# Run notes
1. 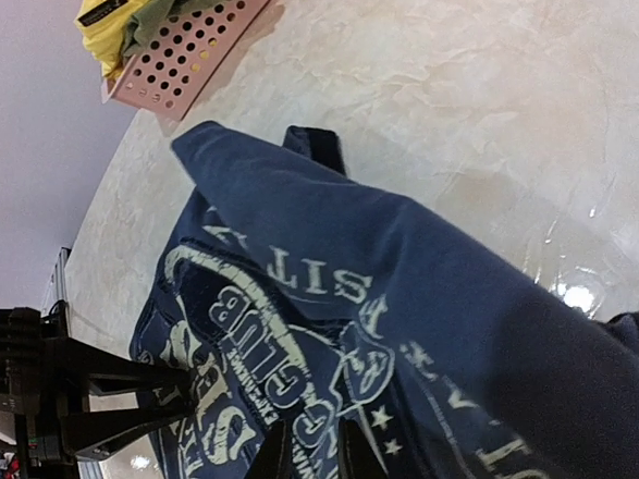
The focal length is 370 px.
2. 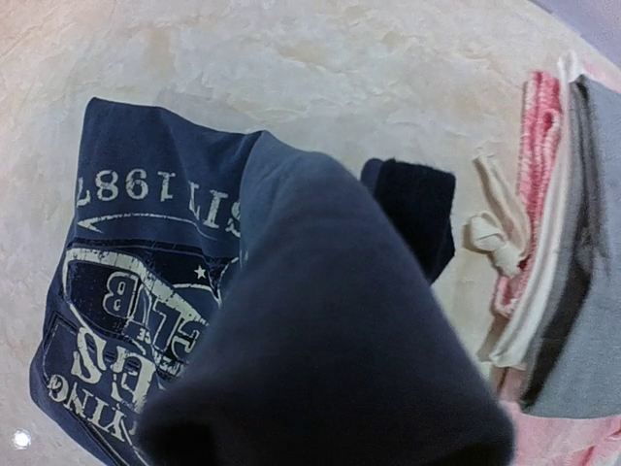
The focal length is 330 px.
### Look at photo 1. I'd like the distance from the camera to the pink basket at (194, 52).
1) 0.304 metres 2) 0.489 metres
1)

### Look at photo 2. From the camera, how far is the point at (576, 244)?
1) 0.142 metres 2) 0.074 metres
1)

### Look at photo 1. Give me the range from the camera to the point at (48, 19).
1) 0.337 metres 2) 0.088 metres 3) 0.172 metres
1)

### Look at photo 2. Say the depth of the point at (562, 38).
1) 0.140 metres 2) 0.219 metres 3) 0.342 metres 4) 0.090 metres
2)

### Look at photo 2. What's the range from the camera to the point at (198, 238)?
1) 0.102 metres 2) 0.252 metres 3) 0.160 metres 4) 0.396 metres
3)

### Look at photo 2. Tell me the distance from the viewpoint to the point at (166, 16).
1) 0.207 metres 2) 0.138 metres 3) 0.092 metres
1)

